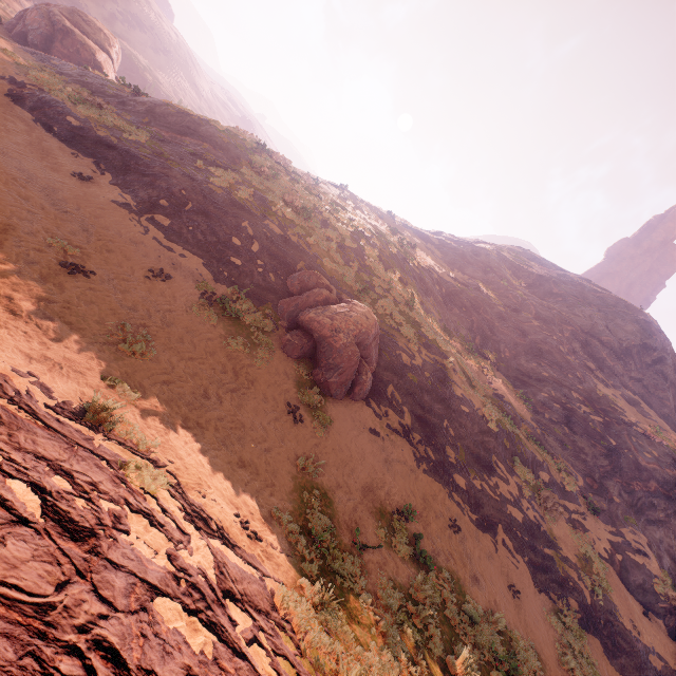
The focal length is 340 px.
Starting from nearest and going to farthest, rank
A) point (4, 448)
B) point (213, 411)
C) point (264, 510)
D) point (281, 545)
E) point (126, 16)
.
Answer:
point (4, 448) → point (281, 545) → point (264, 510) → point (213, 411) → point (126, 16)

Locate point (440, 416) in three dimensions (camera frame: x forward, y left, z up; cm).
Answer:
(1485, -453, -346)

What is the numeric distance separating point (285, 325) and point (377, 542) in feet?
25.3

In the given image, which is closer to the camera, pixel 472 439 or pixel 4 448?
pixel 4 448

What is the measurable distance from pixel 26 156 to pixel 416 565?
17.2 metres

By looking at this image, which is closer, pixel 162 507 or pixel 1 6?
pixel 162 507

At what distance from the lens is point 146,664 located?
6.64 ft

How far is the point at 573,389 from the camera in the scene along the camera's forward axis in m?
25.3

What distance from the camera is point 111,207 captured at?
11867 mm

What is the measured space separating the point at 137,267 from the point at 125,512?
893cm

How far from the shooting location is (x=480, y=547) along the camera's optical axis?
11805 mm

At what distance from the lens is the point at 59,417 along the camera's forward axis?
14.2 feet

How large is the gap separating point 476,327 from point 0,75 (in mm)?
29961

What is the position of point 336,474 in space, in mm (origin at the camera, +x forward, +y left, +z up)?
(9391, 44, -3800)

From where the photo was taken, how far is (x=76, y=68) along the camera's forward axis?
19844 millimetres

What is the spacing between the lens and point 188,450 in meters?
6.22

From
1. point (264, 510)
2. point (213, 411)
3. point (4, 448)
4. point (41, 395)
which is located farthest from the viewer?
point (213, 411)

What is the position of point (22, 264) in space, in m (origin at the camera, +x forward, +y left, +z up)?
(7.16, 6.68, 1.56)

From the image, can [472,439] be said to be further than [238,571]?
Yes

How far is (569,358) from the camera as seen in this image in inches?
1120

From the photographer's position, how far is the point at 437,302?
25.9 meters

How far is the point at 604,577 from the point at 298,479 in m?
14.9

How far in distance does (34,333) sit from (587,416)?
94.1 ft
